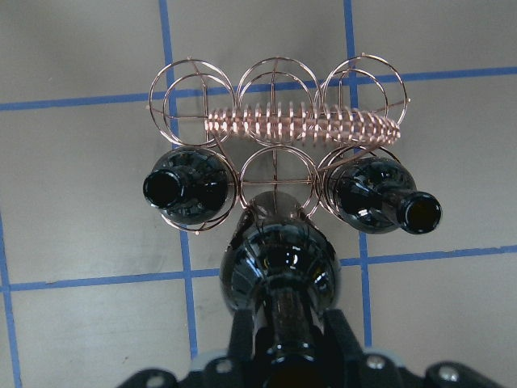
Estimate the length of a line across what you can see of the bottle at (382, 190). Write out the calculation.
True size ≈ 6.6 cm
Opposite edges: (382, 232), (383, 158)
Size in the image = √((383 - 382)² + (232 - 158)²) = 74 px
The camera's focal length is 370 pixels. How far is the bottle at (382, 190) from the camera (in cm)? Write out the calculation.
Depth = focal length × true size / size in the image = 370 × 6.6 / 74 = 33.0 cm
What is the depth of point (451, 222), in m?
0.50
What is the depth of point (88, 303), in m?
0.50
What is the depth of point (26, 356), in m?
0.51
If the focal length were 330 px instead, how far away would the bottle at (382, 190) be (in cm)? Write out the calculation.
Depth = focal length × true size / size in the image = 330 × 6.6 / 74 = 29.4 cm
